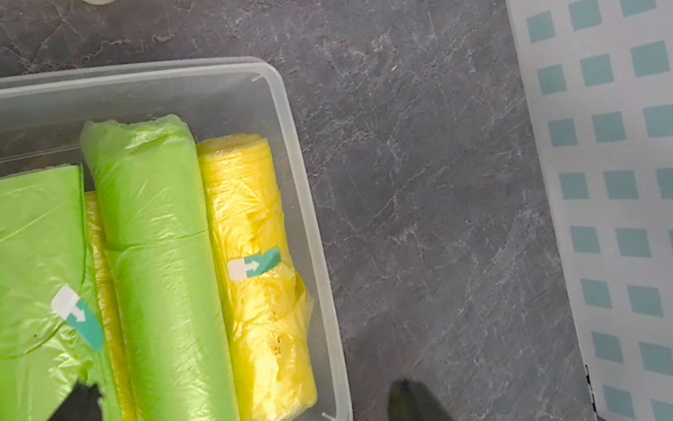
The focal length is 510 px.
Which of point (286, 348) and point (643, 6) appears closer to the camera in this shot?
point (286, 348)

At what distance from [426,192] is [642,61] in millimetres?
284

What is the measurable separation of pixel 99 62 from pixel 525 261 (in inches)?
17.90

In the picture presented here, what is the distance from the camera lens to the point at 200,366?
9.18 inches

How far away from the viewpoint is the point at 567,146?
2.153 feet

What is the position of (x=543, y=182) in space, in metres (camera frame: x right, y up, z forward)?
(0.214, 0.034, 0.603)

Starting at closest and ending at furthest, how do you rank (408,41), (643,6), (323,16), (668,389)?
(323,16) → (408,41) → (643,6) → (668,389)

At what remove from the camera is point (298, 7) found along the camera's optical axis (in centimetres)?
38.5

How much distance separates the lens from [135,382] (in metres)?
0.23

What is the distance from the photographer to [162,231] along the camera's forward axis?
0.730ft

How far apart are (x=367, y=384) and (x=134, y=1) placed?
0.32 metres

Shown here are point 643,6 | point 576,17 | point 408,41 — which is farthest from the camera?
point 576,17

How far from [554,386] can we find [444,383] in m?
0.17

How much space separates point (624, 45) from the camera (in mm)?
584

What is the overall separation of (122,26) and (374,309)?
10.93 inches

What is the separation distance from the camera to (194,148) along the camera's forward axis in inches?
9.39

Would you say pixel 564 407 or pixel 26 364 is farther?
pixel 564 407

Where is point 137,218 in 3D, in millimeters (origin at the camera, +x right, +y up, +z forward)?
(-90, -3, 219)

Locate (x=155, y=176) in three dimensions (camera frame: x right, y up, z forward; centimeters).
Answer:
(-8.2, 1.4, 22.0)

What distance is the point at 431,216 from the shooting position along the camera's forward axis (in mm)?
481

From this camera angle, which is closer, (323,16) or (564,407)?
(323,16)

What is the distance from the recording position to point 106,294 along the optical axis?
0.22m

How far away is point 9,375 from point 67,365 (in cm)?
2.1
